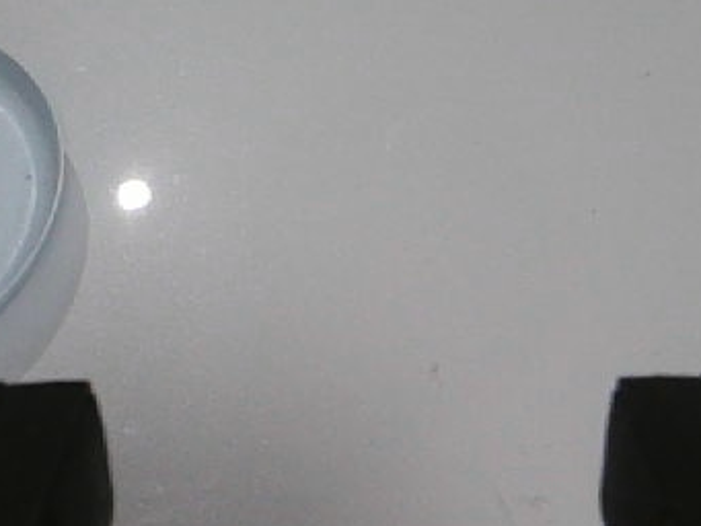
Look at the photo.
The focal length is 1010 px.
The picture puts the surface at (278, 169) at a depth of 45.3 cm.
The picture puts the surface at (21, 204) at a depth of 44.1 cm.
The picture puts the surface at (675, 461) at a depth of 9.8 cm.
The picture puts the surface at (323, 288) at a depth of 42.7 cm.
